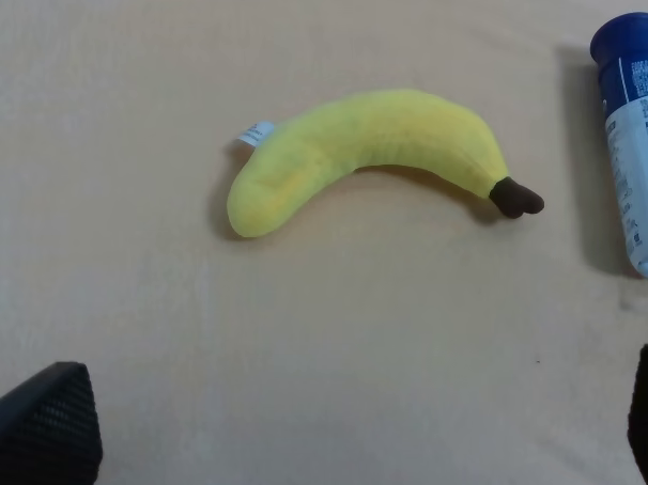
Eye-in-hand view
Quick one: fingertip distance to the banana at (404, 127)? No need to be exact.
About 28 cm straight-line.

